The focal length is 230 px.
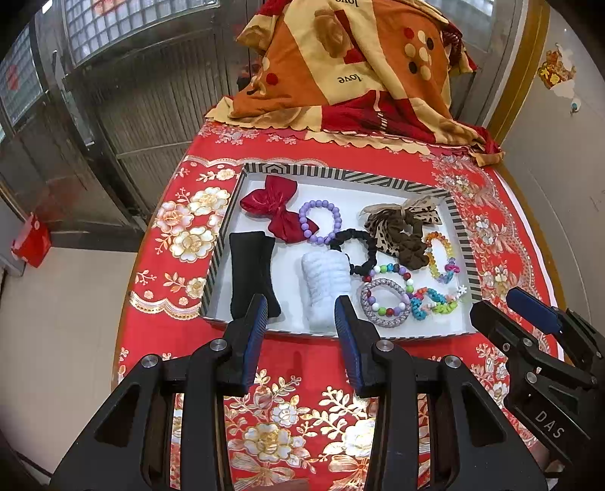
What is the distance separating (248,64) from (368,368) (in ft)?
2.526

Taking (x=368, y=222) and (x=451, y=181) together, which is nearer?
(x=368, y=222)

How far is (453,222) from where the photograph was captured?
302 mm

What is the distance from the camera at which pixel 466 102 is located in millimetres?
558

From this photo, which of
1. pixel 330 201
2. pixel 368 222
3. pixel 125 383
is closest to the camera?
pixel 125 383

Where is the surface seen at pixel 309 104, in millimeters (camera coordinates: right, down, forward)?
(23, -310, 438)

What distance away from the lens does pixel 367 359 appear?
0.074 metres

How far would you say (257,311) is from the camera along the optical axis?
104mm

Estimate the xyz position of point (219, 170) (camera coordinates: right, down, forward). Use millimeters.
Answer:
(-137, -129, 366)

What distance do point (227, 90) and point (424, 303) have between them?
0.778 meters

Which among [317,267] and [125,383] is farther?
[317,267]

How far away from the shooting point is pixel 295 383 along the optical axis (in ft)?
0.694

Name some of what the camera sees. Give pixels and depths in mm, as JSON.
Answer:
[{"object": "red floral tablecloth", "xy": [287, 422], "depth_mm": 189}, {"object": "striped-rim white tray", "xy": [337, 175], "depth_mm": 327}, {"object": "red bow", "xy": [275, 207], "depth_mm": 293}]

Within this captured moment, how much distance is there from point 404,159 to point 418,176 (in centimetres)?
5.1

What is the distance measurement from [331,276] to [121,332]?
26.5cm

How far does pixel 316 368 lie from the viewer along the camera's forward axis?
22.1 centimetres

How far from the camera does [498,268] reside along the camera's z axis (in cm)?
28.7

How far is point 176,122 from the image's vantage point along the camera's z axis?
69.1cm
